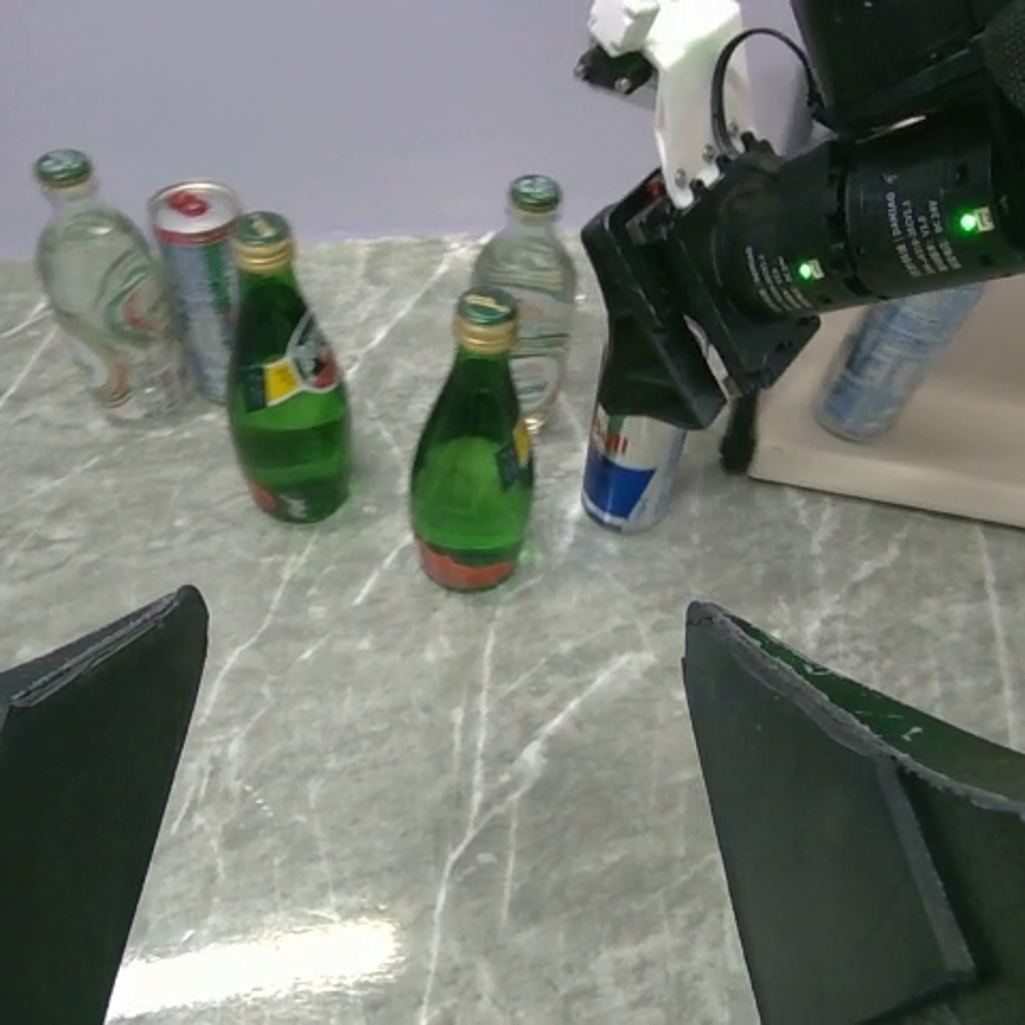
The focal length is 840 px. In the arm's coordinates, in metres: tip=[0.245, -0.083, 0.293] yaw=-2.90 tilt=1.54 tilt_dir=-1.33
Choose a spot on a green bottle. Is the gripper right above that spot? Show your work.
Green bottle: pixel (475, 464)
Spot straight below the gripper: (414, 942)
Gap right in the image: about 0.016 m
Gap up in the image: about 0.187 m
Image right, in the arm's axes = (cos(yaw), sin(yaw)) = (cos(-2.90), sin(-2.90)) = (-0.971, -0.239)
Image up, in the arm's axes = (-sin(yaw), cos(yaw)) = (0.239, -0.971)
Move = gap right * image right + gap up * image up = 0.016 * (-0.971, -0.239) + 0.187 * (0.239, -0.971) = (0.029, -0.185) m
Goal = tip + move = (0.245, -0.083) + (0.029, -0.185) = (0.274, -0.268) m
Distance to move = sqrt(0.029^2 + (-0.185)^2) = 0.187 m
Lined up (within 0.02 m)? 0.187 >= 0.02, so no
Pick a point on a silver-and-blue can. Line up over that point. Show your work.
Silver-and-blue can: pixel (885, 361)
Spot straight below the gripper: (414, 942)
Gap right in the image: about 0.254 m
Gap up in the image: about 0.296 m
Image right, in the arm's axes = (cos(yaw), sin(yaw)) = (cos(-2.90), sin(-2.90)) = (-0.971, -0.239)
Image up, in the arm's axes = (-sin(yaw), cos(yaw)) = (0.239, -0.971)
Move = gap right * image right + gap up * image up = 0.254 * (-0.971, -0.239) + 0.296 * (0.239, -0.971) = (-0.176, -0.348) m
Goal = tip + move = (0.245, -0.083) + (-0.176, -0.348) = (0.069, -0.431) m
Distance to move = sqrt((-0.176)^2 + (-0.348)^2) = 0.390 m
Lined up before moving (within 0.02 m)? 0.390 >= 0.02, so no
